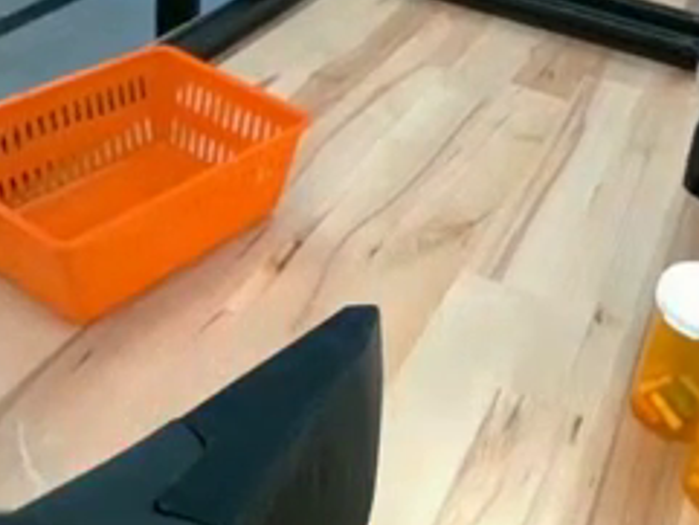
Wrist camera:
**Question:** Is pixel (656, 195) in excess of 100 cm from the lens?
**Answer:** no

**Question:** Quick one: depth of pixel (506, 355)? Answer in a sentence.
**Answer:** Along the camera's viewing axis, pixel (506, 355) is 42.7 cm out.

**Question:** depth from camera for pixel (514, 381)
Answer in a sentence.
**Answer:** The picture puts pixel (514, 381) at a depth of 41.4 cm.

